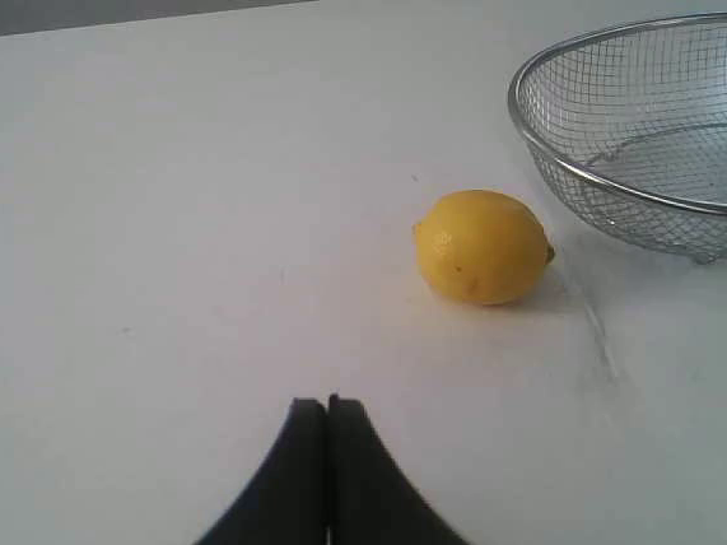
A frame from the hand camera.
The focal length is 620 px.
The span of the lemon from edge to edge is 6 cm.
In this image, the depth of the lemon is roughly 28 cm.
